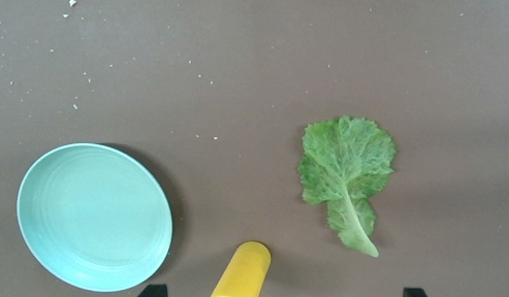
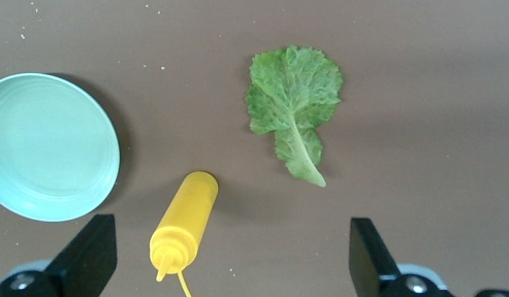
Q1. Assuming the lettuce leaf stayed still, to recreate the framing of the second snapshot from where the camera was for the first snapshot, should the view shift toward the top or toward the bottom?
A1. toward the bottom

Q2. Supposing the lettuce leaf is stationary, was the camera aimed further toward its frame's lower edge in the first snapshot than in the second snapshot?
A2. no

